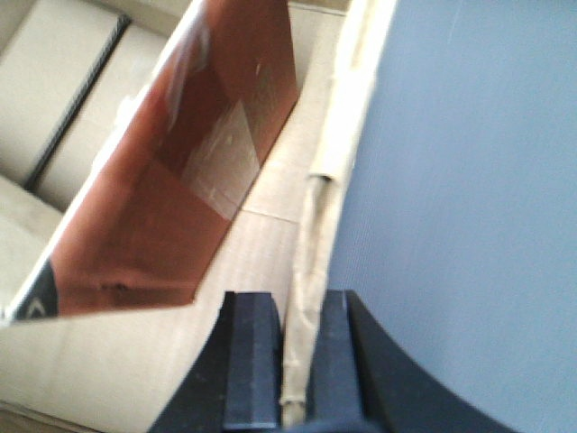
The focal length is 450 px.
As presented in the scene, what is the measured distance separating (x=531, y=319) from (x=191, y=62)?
0.401 metres

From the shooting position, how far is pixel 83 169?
10.96 inches

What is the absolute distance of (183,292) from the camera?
24.8cm

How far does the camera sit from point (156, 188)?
0.572 feet

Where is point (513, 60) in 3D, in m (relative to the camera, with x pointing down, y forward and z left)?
(-0.158, 0.507, -0.255)

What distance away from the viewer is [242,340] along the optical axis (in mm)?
94

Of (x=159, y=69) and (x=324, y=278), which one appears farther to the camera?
(x=159, y=69)

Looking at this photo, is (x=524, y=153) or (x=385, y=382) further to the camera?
(x=524, y=153)

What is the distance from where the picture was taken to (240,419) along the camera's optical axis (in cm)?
7.3

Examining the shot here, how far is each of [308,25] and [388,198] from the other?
187 mm

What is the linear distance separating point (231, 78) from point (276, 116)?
93mm

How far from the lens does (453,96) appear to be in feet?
1.624

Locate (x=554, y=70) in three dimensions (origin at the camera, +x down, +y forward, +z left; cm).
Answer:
(-14.6, 50.1, -29.8)

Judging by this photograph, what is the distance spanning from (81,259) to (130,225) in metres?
0.022

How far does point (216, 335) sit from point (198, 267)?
0.524 ft

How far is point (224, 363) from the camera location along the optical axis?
87 millimetres

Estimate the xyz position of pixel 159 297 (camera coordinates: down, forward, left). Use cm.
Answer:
(5.0, 23.0, 6.6)

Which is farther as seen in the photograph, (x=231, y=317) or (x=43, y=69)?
(x=43, y=69)

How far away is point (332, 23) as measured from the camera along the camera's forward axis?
0.358m

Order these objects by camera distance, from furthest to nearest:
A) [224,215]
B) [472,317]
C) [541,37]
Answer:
[541,37]
[472,317]
[224,215]

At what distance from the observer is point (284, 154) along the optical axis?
315 millimetres

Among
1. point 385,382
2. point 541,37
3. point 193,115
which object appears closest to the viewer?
point 385,382
